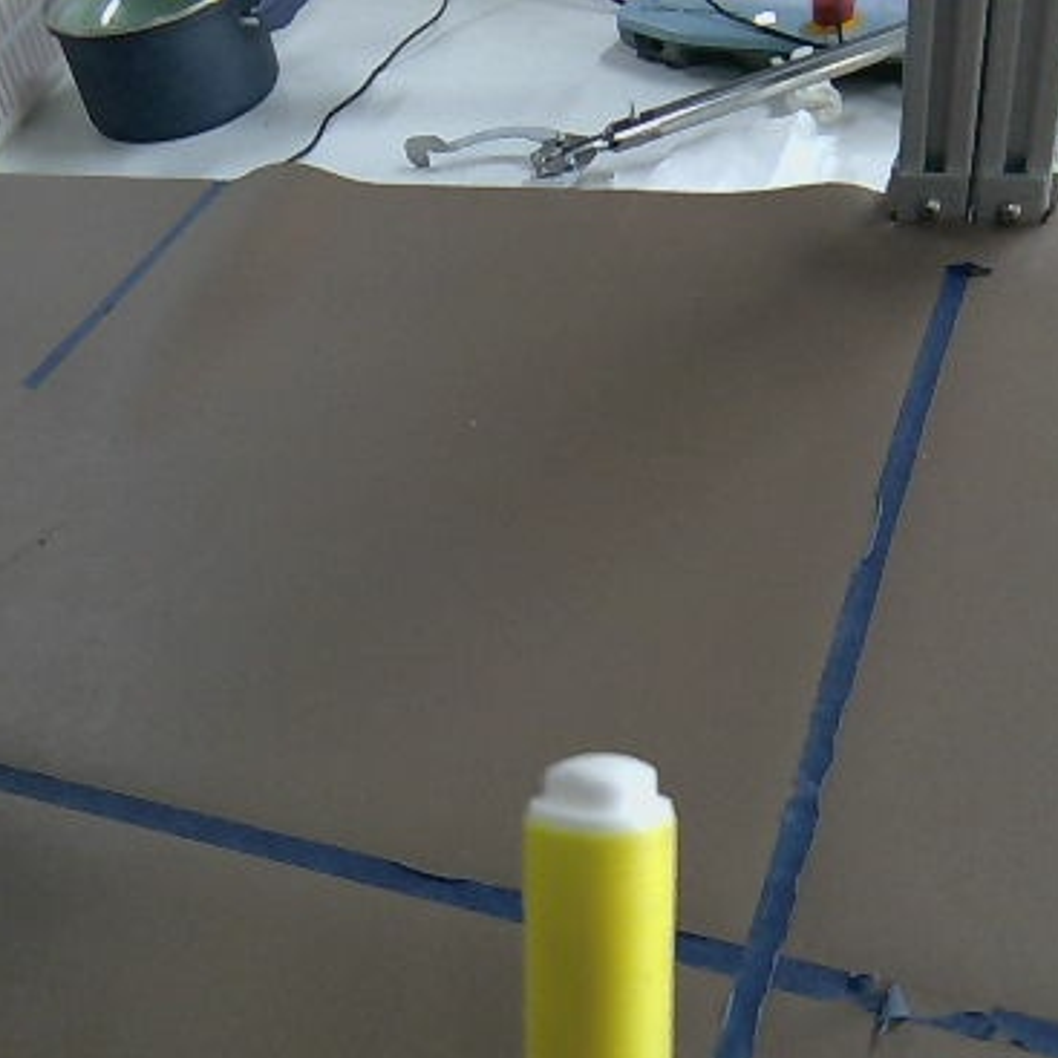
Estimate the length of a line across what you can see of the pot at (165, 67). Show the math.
Real size ≈ 15.5 cm
Edges: (70, 69), (275, 69)
Apparent size = 275 - 70 = 205 px
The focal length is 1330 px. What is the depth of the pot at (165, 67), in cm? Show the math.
Distance = focal length × real size / apparent size = 1330 × 15.5 / 205 = 100.6 cm
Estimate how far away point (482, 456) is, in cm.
52.7
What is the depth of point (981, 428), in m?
0.487
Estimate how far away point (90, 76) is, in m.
1.016
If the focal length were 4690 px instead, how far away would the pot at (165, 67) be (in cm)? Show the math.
Distance = focal length × real size / apparent size = 4690 × 15.5 / 205 = 354.6 cm
